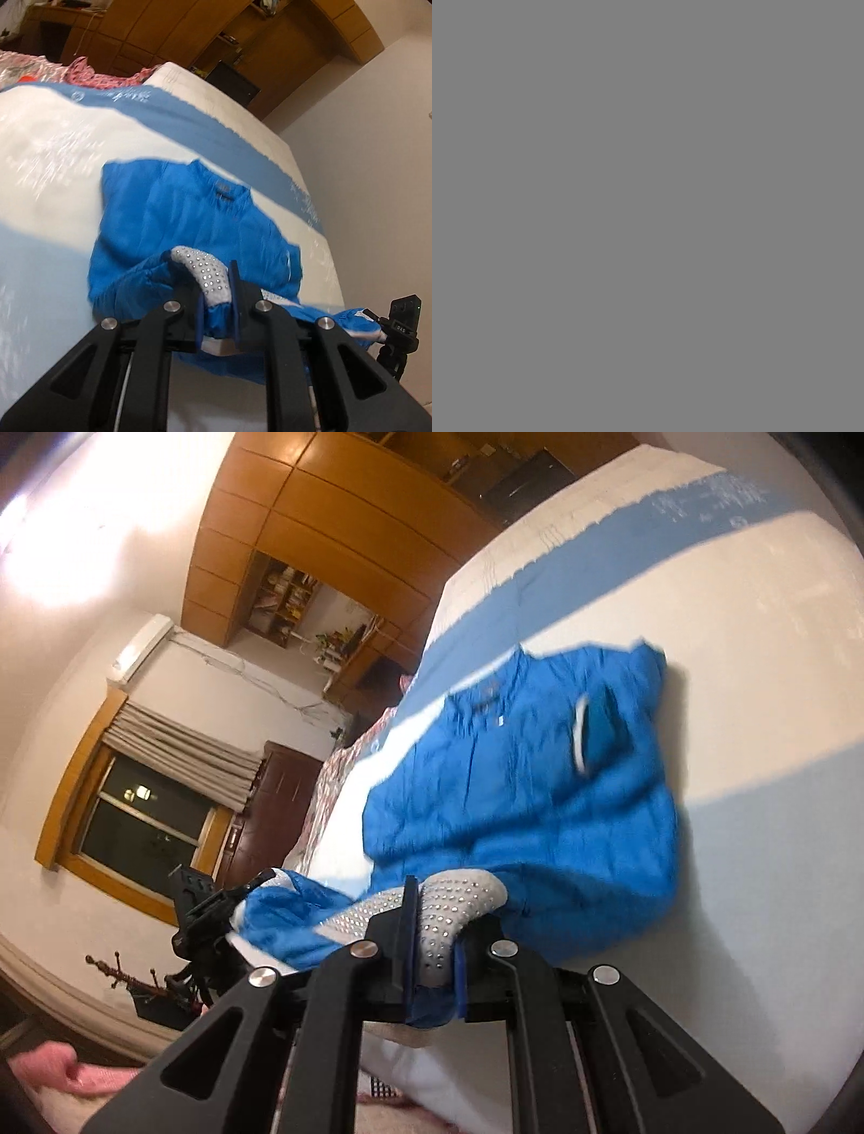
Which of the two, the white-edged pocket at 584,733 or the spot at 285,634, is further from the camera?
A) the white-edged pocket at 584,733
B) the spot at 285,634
B)
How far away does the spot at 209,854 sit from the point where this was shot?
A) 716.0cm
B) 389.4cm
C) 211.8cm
C)
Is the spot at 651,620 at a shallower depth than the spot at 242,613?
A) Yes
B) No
A)
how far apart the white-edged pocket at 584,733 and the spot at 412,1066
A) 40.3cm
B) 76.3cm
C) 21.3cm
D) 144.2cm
A)
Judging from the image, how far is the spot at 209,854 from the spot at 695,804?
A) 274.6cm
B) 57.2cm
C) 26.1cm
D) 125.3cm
A)
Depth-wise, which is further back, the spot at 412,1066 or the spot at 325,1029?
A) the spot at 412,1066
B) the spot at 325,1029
A)
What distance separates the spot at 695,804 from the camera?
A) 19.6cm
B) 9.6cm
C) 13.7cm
A)
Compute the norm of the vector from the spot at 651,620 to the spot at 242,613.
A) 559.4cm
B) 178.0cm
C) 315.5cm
C)
